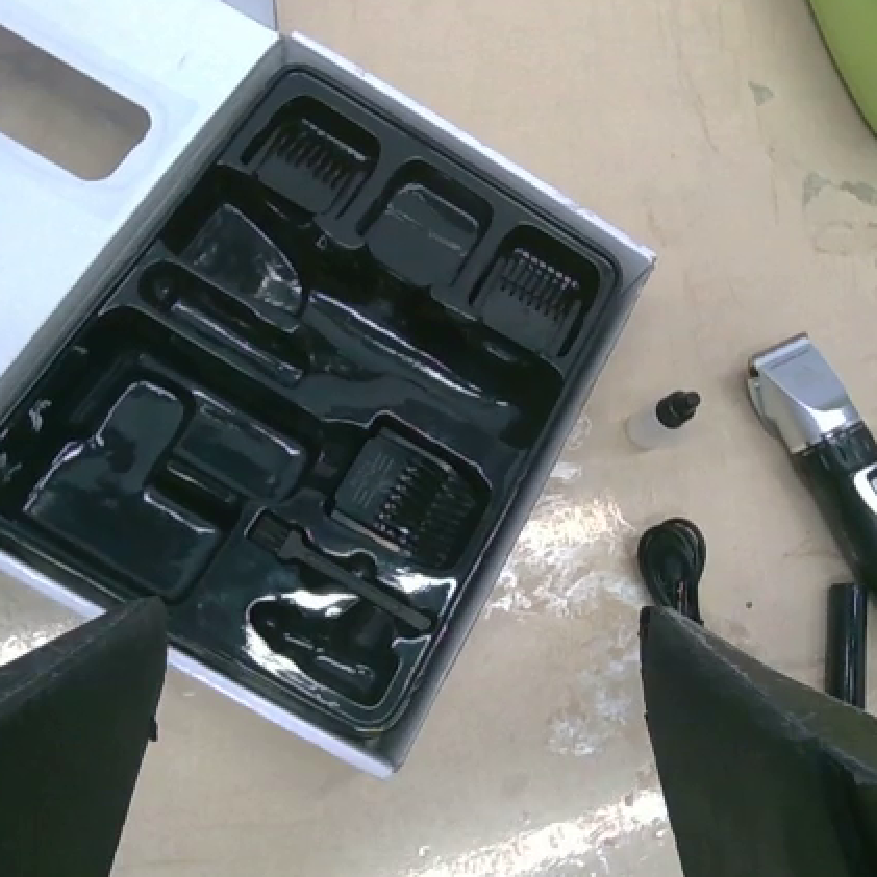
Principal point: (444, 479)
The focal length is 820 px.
Input: I'm trying to figure out where the black-and-silver clipper is compared to the tips of the gripper fingers. Can you give me x, y, z in millimetres? The axes follow the camera: x right, y down, z forward.
Output: 196, -67, 280
Input: Tell me the x, y, z offset in millimetres from the gripper's fingertips to the bottle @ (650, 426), along camera axes x right, y down, z forward.
Output: 119, -53, 288
